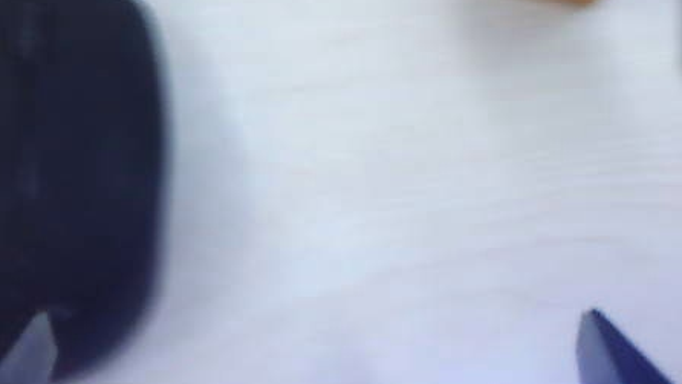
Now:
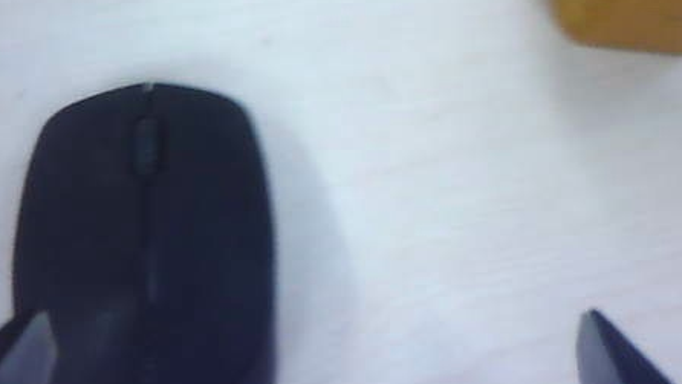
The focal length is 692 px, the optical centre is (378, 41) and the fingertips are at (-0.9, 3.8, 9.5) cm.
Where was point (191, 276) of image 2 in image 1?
[74, 173]
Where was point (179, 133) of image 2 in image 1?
[68, 22]
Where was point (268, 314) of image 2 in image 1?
[154, 223]
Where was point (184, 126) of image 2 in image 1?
[73, 15]
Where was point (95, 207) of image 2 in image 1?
out of view
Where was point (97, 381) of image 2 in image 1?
out of view
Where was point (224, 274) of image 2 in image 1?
[111, 173]
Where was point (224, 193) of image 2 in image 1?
[116, 89]
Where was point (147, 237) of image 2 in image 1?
[27, 128]
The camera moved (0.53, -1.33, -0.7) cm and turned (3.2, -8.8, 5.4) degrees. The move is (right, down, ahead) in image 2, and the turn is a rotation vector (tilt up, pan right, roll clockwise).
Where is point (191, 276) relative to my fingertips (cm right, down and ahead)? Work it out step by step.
Same point in image 1: (74, 173)
Lens distortion: small
With the camera's turn undone = (74, 173) rotated by (-3.2, 8.8, -5.4) degrees = (205, 228)
Shift in y = 228 - 276 = -48 px
Pixels from centre = 228 - 41 = 187 px
Depth = (focal length × move down - pixels from centre × move ahead) / shift = (692 × (-1.33) - 187 × (-0.7)) / (-48) = (-920.36 - (-130.9)) / (-48) = -789.46 / (-48) = 16.4 cm
Right of the camera = (x - centre x) × depth / focal length = (191 - 378) × 16.4 / 692 = -4.4 cm
Down from the camera = (y - centre y) × depth / focal length = (276 - 41) × 16.4 / 692 = 5.6 cm
From the fingertips = (right, down, depth) - fingertips = (-4.4, 5.6, 16.4) - (-0.9, 3.8, 9.5) = (-3.5, 1.8, 6.9) cm
Would the fingertips close on that exact spot? no
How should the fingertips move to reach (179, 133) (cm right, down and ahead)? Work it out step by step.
Same point in image 1: (68, 22)
Lens distortion: small
With the camera's turn undone = (68, 22) rotated by (-3.2, 8.8, -5.4) degrees = (189, 84)
Shift in y = 84 - 133 = -49 px
Pixels from centre = 84 - 41 = 43 px
Depth = (focal length × move down - pixels from centre × move ahead) / shift = (692 × (-1.33) - 43 × (-0.7)) / (-49) = (-920.36 - (-30.1)) / (-49) = -890.26 / (-49) = 18.2 cm
Right of the camera = (x - centre x) × depth / focal length = (179 - 378) × 18.2 / 692 = -5.2 cm
Down from the camera = (y - centre y) × depth / focal length = (133 - 41) × 18.2 / 692 = 2.4 cm
From the fingertips = (right, down, depth) - fingertips = (-5.2, 2.4, 18.2) - (-0.9, 3.8, 9.5) = (-4.3, -1.4, 8.7) cm
Would the fingertips close on that exact spot? no
